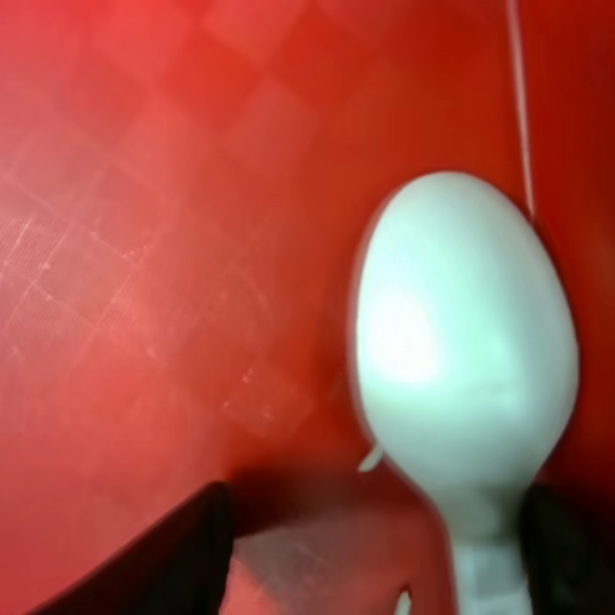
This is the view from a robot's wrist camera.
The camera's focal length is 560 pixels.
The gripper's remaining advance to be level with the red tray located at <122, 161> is 1.8 centimeters.
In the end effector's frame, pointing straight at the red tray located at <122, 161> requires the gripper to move up.
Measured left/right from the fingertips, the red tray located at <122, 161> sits 4.1 centimeters to the left.
